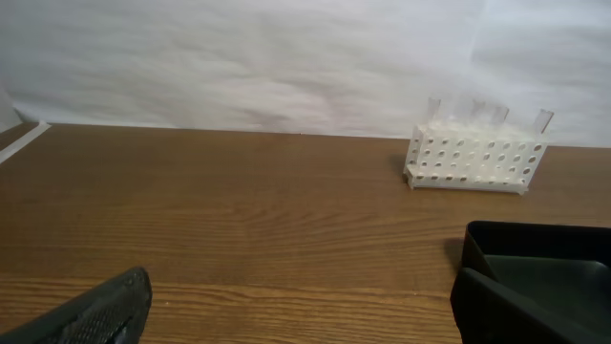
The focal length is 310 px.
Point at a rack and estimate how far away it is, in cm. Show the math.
Pixel: (477, 156)
Edges: (410, 143), (542, 155)
Size in pixels = √((542 − 410)² + (155 − 143)²) = 133 px
Real size ≈ 18.2 cm
Depth = focal length × real size / size in pixels = 310 × 18.2 / 133 = 42.4 cm
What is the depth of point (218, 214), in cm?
40.0
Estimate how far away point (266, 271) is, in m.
0.322
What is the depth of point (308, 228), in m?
0.384
